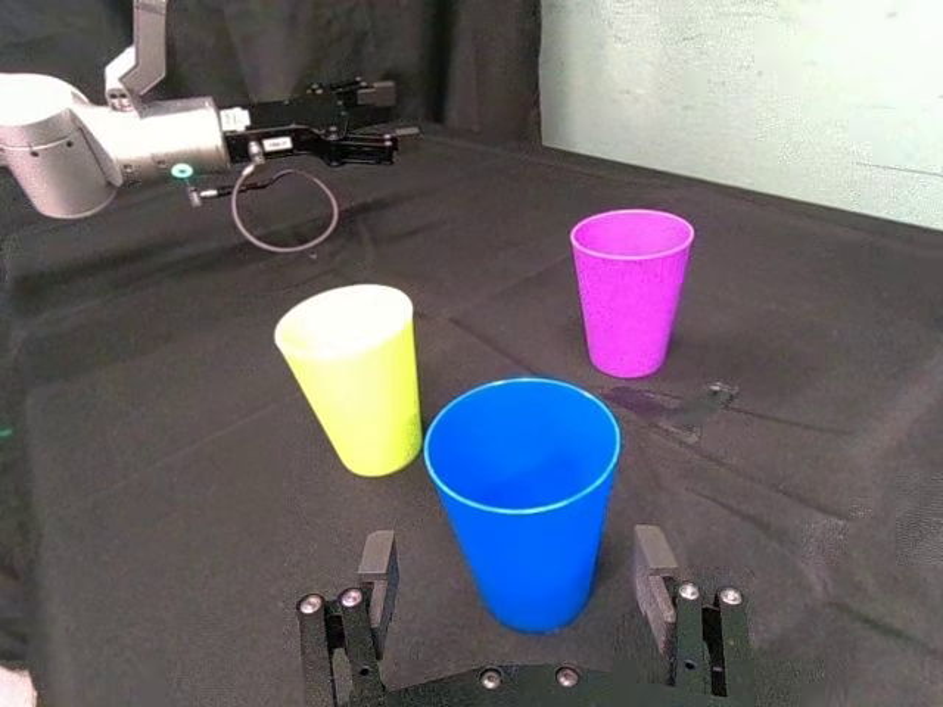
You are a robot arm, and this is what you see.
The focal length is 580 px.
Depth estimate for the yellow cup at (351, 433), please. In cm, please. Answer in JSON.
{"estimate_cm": 27.4}

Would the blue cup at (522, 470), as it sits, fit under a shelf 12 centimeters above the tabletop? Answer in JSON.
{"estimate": true}

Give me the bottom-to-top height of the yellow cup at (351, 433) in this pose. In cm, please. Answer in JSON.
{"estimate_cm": 8.4}

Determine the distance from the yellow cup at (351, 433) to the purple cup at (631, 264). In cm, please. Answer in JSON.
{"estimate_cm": 15.8}

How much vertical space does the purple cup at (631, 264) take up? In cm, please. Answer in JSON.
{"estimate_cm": 8.2}

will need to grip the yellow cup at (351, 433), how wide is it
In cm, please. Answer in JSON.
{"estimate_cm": 5.5}

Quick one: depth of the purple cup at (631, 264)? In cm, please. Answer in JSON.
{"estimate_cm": 28.4}

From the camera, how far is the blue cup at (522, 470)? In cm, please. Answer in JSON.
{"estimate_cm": 23.5}

